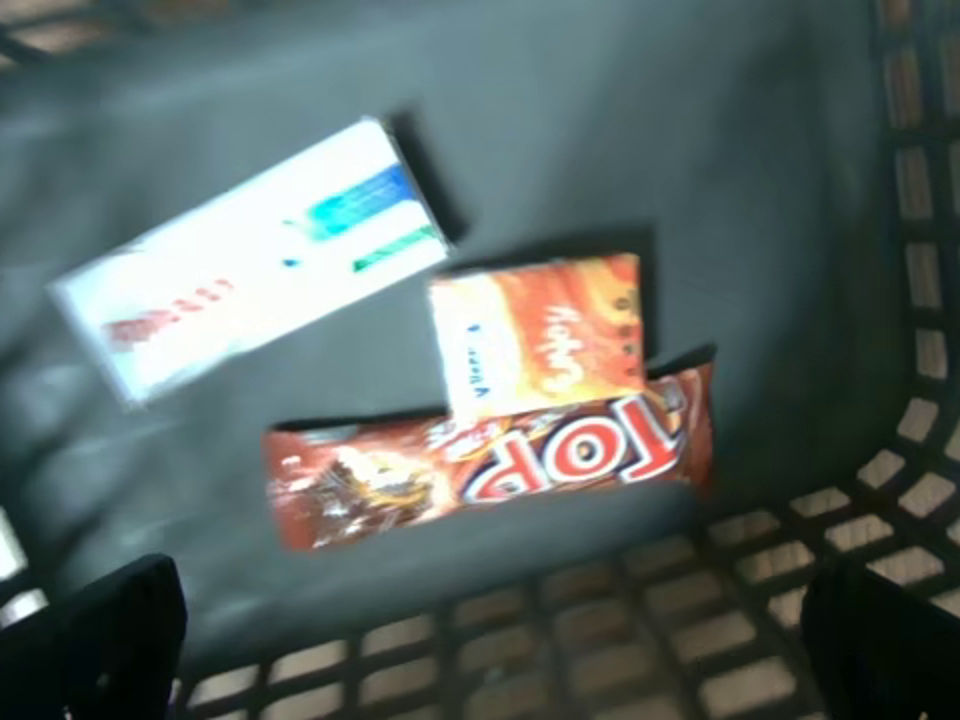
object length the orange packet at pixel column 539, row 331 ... 3 inches
